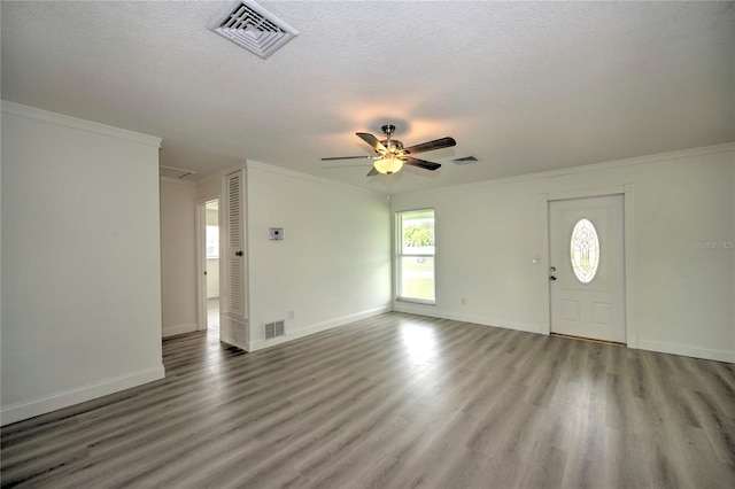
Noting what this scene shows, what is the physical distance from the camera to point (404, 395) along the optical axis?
9.54ft

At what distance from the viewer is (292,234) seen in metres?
4.77

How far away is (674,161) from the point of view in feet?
12.8

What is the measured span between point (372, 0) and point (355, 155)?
240 centimetres

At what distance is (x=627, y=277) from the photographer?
13.8 ft

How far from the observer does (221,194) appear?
15.2 feet

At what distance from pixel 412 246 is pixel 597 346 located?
348cm

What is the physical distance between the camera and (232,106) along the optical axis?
8.36ft

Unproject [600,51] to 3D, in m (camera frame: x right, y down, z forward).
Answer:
(1.42, -1.18, 1.86)

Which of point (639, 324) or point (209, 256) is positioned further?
point (209, 256)

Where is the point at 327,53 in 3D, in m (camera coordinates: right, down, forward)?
(-0.24, -1.17, 1.86)

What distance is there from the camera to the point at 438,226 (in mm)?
6004

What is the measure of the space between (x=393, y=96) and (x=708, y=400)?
3846 millimetres

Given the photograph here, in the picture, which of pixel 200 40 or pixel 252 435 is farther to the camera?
pixel 252 435

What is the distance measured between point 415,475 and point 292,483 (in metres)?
0.75

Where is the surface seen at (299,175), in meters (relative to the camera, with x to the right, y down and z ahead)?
(-1.08, -1.09, 4.80)

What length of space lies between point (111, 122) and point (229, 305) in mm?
2693

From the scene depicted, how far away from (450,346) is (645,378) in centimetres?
206

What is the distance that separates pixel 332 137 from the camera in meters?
3.22

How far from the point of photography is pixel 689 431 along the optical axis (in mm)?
2305

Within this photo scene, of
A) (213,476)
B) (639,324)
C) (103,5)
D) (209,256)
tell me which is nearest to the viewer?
(103,5)

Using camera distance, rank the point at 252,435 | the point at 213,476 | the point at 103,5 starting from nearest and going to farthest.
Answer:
the point at 103,5 < the point at 213,476 < the point at 252,435

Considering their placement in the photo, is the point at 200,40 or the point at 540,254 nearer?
the point at 200,40
